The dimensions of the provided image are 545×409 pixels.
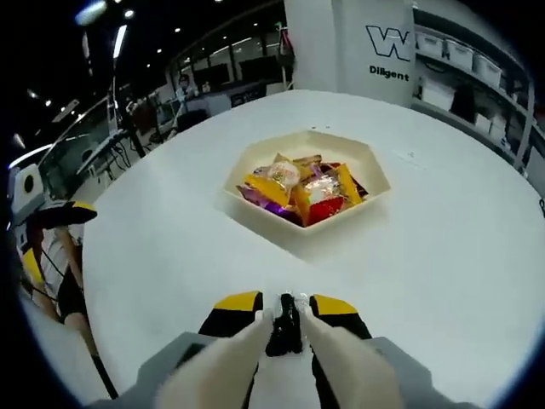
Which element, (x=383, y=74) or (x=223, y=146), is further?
(x=383, y=74)

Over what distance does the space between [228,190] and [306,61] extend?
2.530 meters

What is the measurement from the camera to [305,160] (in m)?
0.238

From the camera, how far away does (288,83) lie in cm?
209.1

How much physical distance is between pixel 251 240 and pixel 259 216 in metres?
0.035

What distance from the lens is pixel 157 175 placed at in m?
0.342

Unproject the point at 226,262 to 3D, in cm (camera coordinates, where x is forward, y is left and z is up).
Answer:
(17.4, 5.7, -5.2)

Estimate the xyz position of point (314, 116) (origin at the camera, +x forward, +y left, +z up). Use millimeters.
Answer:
(466, -94, 281)

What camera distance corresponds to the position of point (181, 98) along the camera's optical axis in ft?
7.688

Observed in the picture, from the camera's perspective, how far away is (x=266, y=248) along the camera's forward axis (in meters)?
0.182

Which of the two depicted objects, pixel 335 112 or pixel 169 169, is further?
pixel 335 112

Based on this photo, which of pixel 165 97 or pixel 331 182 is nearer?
pixel 331 182

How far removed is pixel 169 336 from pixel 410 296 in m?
0.232

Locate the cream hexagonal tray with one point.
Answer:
(372, 194)

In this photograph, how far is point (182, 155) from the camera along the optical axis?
0.390 metres

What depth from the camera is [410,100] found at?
122.8 centimetres

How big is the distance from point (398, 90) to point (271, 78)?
1.735 metres

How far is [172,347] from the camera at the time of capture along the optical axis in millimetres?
44
